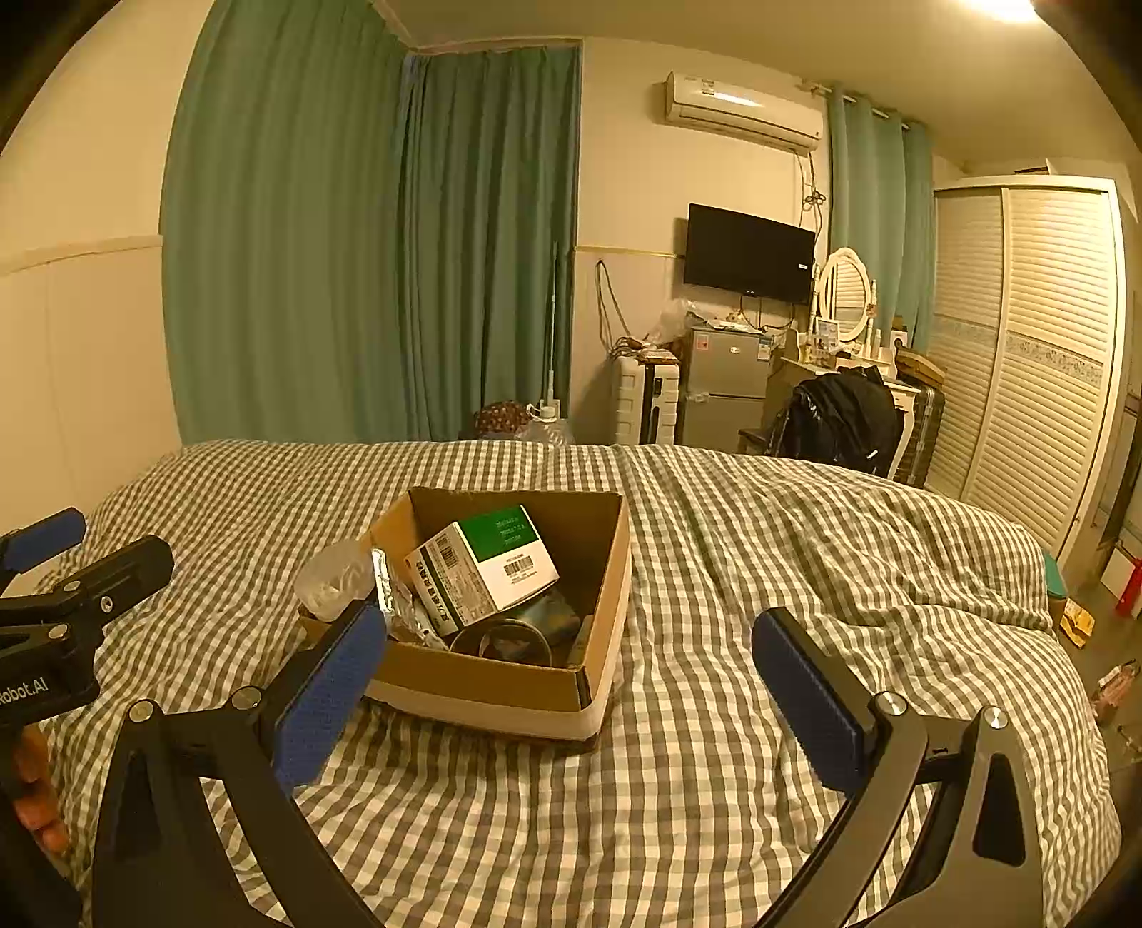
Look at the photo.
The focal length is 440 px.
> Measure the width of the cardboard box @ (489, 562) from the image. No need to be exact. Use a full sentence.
The physical width of the cardboard box @ (489, 562) comes out to 7 cm.
